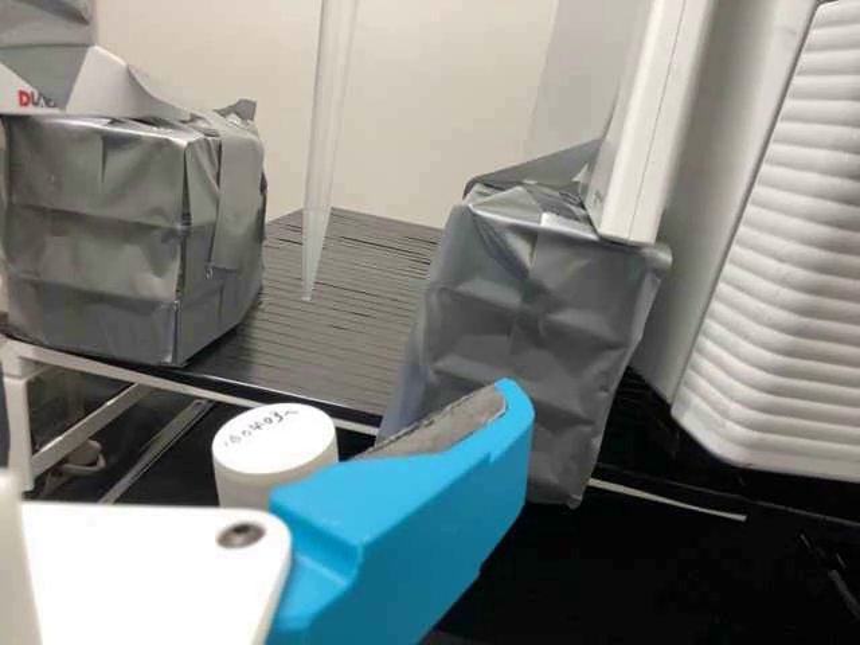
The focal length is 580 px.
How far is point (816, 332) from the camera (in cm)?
20.3
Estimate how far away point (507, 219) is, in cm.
22.3
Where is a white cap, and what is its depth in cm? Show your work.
Location: (266, 446)
Edges: (214, 466), (336, 446)
Apparent span = sqrt((336 - 214)**2 + (466 - 446)**2) = 124 px
True span ~ 3.7 cm
Depth = focal length * true span / apparent span = 580 * 3.7 / 124 = 17.3 cm
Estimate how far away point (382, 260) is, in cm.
57.1
